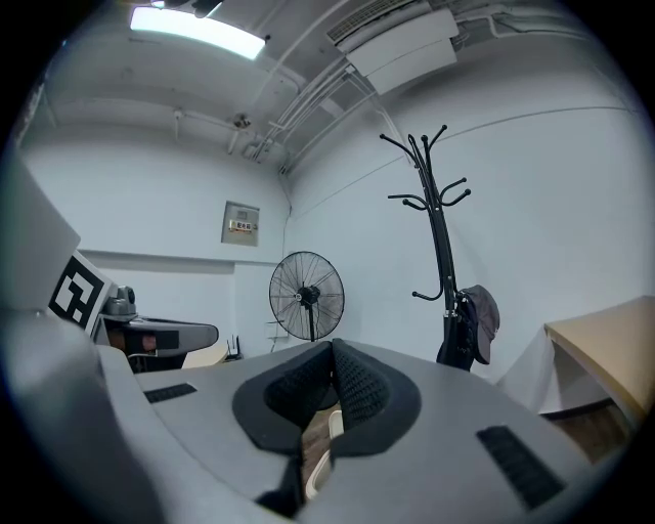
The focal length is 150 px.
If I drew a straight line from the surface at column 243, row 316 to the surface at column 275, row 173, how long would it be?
231 centimeters
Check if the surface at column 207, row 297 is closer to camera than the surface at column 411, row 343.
No
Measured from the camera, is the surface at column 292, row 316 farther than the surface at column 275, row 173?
No
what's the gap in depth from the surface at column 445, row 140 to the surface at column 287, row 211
152 centimeters
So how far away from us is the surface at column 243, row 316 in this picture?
182 centimeters
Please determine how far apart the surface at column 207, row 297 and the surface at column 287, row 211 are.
172 centimeters
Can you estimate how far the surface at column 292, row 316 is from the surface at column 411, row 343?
111 centimeters
